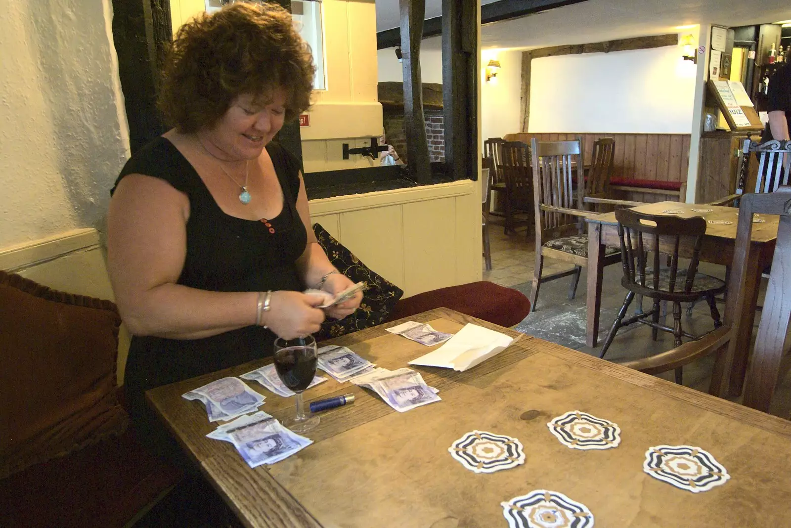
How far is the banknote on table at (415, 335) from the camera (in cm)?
141.8
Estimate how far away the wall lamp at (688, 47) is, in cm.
685.9
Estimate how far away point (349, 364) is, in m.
1.24
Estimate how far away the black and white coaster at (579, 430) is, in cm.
94.2
